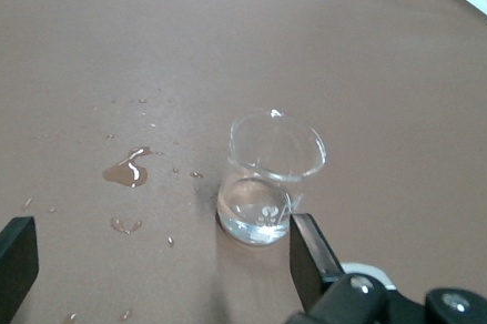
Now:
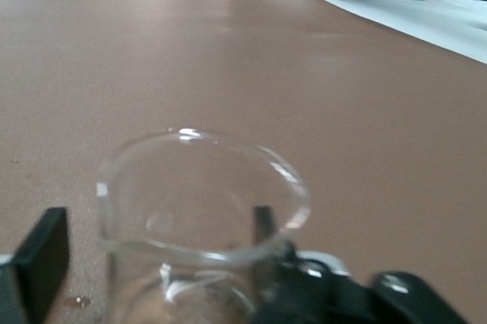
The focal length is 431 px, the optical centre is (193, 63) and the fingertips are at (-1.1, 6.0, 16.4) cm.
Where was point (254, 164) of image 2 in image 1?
[306, 137]
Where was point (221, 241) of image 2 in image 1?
[280, 169]
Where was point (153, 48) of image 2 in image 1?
[256, 7]
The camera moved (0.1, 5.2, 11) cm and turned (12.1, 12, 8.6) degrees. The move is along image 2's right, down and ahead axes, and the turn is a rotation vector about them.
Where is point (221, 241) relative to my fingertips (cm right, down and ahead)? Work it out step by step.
Same point in image 1: (280, 169)
Lens distortion: small, but the shift is too small to rely on once the turn is undone
Depth by eye ≈ 16.2 cm
Right of the camera = (x − centre x) × depth ÷ focal length = (221 − 193) × 16.2 ÷ 431 = 1.1 cm
Down from the camera = (y − centre y) × depth ÷ focal length = (241 − 63) × 16.2 ÷ 431 = 6.7 cm
From the fingertips = (right, down, depth) − fingertips = (1.1, 6.7, 16.2) − (-1.1, 6.0, 16.4) = (2.2, 0.7, -0.2) cm
Between the fingers? maybe
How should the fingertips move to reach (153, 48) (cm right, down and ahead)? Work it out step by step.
Same point in image 1: (256, 7)
Lens distortion: small
With the camera's turn undone = (256, 7) rotated by (-12.1, -12, -8.6) degrees = (163, 97)
Disparity in y = 97 − 48 = 49 px
Pixels from centre = 97 − 63 = 34 px
Depth = (focal length × move down − pixels from centre × move ahead) ÷ disparity = (431 × 5.2 − 34 × 11) ÷ 49 = (2241.2 − 374) ÷ 49 = 1867.2 ÷ 49 = 38.1 cm
Right of the camera = (x − centre x) × depth ÷ focal length = (153 − 193) × 38.1 ÷ 431 = -3.5 cm
Down from the camera = (y − centre y) × depth ÷ focal length = (48 − 63) × 38.1 ÷ 431 = -1.3 cm
From the fingertips = (right, down, depth) − fingertips = (-3.5, -1.3, 38.1) − (-1.1, 6.0, 16.4) = (-2.4, -7.3, 21.7) cm
Between the fingers? no
